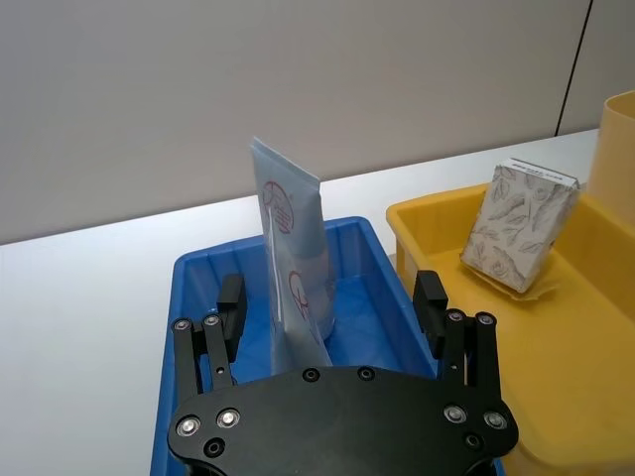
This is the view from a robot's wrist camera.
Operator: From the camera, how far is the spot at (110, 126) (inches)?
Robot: 17.5 inches
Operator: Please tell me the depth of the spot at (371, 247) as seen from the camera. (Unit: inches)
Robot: 13.1 inches
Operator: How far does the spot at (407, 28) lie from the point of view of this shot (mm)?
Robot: 471 millimeters
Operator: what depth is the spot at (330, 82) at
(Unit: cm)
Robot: 48.6 centimeters
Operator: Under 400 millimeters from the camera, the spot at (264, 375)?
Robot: yes
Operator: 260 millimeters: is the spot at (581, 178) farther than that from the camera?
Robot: yes
